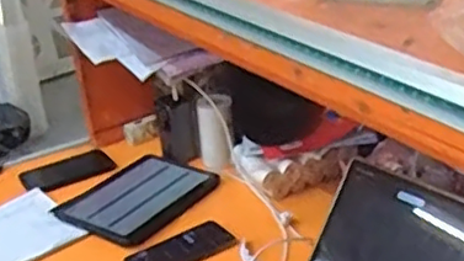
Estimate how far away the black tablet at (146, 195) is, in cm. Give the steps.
Edge pixels: (53, 212), (218, 177)
Real size ≈ 29.7 cm
Apparent size = sqrt((218 - 53)^2 + (212 - 177)^2) = 169 px
Focal length ≈ 720 px
Depth = focal length * real size / apparent size = 720 * 29.7 / 169 = 126.5 cm
